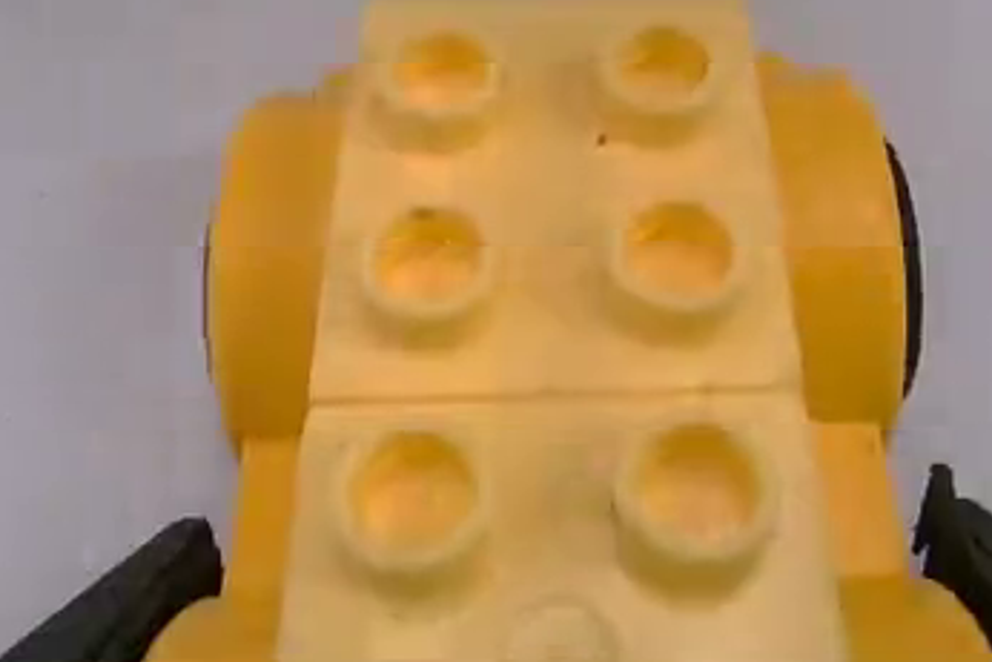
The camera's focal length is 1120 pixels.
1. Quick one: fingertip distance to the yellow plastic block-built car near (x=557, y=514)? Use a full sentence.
The straight-line distance between the gripper tips and the yellow plastic block-built car near (x=557, y=514) is 3.4 cm.
